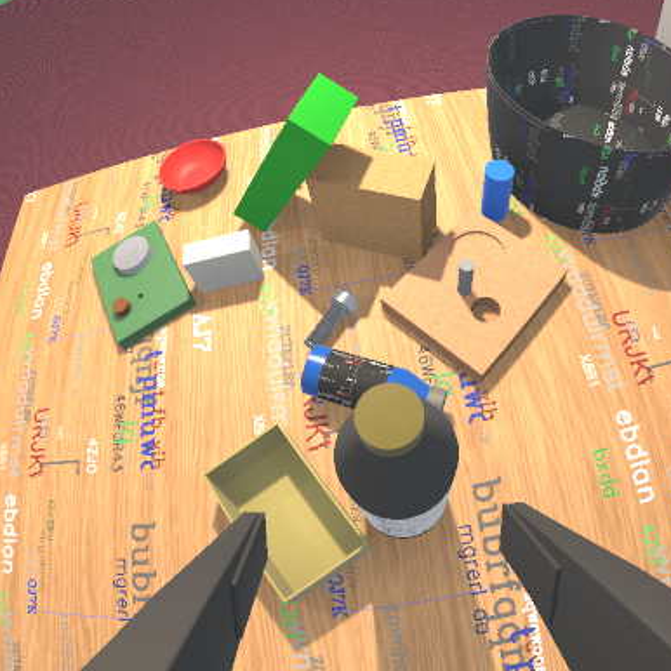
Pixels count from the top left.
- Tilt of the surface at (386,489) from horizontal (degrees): 63
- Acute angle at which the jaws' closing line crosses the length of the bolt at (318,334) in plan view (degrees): 54
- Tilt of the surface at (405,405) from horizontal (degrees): 0
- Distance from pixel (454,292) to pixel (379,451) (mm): 274
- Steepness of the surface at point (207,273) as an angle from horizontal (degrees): 90
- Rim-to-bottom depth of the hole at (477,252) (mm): 4
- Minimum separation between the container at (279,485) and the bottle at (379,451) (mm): 10
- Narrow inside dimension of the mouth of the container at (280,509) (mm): 71
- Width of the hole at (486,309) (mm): 27
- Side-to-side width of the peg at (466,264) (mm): 13
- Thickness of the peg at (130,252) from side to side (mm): 46
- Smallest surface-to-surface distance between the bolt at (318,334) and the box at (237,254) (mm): 81
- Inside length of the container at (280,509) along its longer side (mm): 115
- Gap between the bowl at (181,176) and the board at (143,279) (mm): 40
